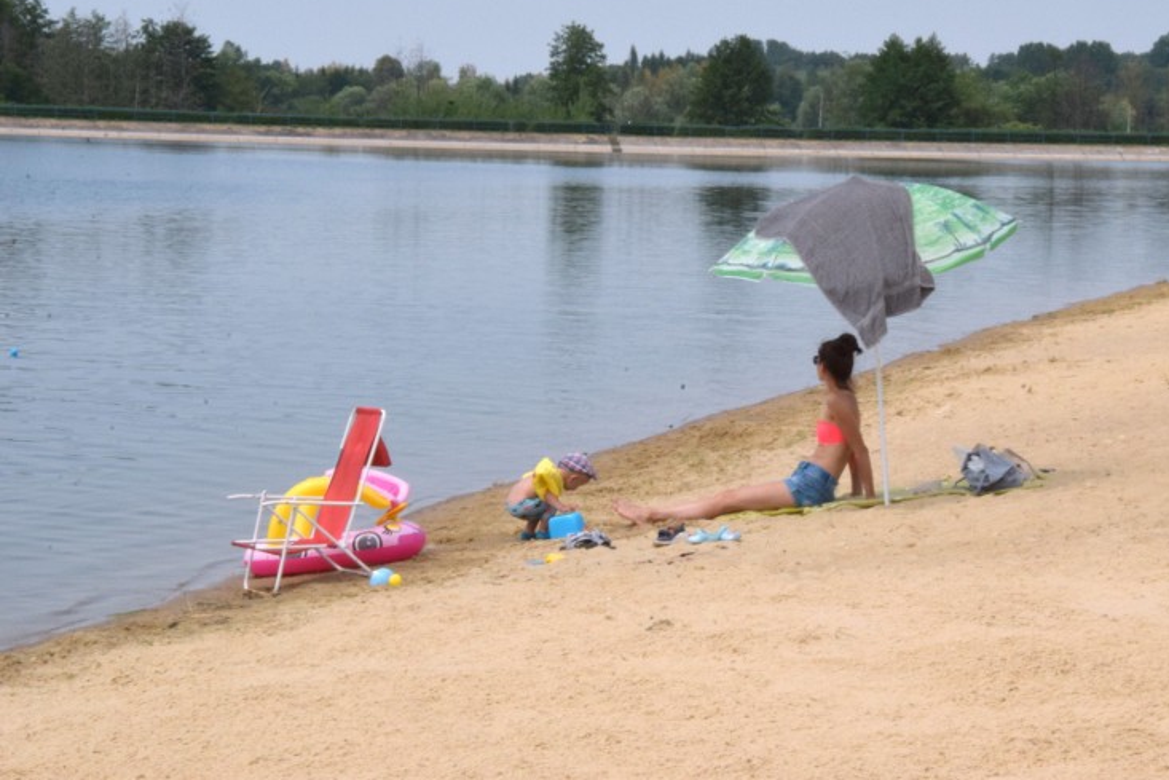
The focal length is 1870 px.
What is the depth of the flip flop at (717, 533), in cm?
1064.8
